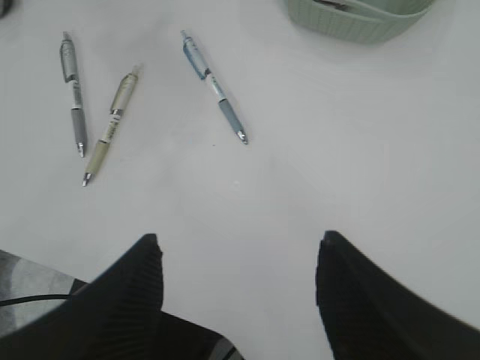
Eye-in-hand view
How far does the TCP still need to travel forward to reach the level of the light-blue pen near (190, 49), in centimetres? Still 34.0 cm.
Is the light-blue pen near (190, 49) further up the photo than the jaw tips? Yes.
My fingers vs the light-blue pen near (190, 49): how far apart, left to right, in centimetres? It's 4.7 cm to the left.
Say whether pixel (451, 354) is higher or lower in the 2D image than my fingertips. Pixel (451, 354) is lower in the 2D image.
